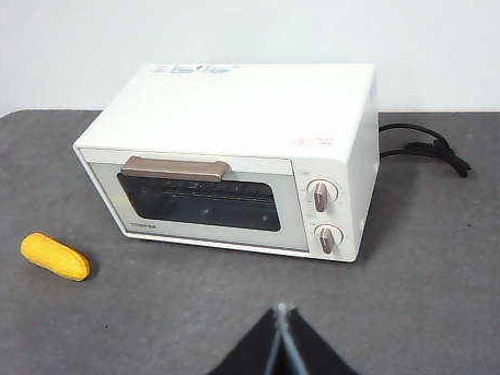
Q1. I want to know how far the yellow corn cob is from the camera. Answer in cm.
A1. 74.3

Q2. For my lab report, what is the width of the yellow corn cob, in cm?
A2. 4.3

